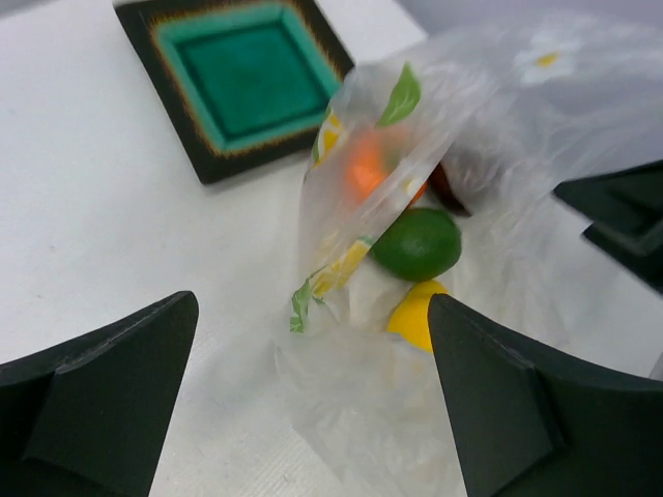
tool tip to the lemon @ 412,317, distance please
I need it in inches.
Approx. 8.8 in.
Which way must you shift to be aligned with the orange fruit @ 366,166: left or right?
Right.
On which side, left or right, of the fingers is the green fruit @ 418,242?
Right.
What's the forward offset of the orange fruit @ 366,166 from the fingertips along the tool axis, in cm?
Approx. 20.5 cm.
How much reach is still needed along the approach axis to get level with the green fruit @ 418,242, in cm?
Approx. 15.0 cm.
